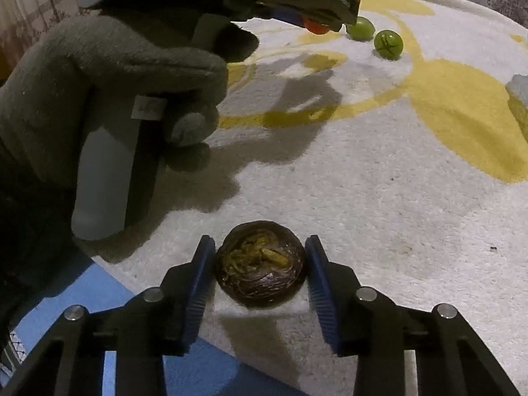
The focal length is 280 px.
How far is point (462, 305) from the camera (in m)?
0.09
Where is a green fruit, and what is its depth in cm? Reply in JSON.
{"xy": [388, 42], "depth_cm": 21.4}
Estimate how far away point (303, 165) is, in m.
0.16
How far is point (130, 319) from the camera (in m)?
0.07
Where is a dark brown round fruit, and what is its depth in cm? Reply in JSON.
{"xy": [261, 257], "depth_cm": 10.8}
